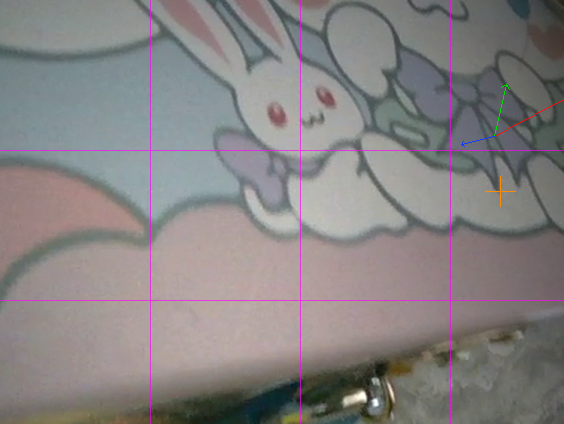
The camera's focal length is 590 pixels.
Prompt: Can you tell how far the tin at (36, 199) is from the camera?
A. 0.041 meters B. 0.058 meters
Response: A

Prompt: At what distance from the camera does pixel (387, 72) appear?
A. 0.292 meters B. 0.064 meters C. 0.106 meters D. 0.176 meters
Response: B

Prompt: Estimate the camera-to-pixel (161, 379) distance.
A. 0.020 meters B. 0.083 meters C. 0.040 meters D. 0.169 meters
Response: C

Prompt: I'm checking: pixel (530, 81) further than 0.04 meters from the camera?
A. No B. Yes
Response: B

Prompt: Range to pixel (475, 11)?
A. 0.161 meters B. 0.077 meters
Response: B

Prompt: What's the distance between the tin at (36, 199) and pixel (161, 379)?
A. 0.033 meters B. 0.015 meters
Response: B

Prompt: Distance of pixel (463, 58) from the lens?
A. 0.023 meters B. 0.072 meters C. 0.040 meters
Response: B

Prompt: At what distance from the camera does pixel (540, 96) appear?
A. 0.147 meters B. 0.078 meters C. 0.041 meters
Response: B

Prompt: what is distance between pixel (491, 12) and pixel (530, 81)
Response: 0.011 meters

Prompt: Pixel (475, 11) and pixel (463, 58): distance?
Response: 0.010 meters

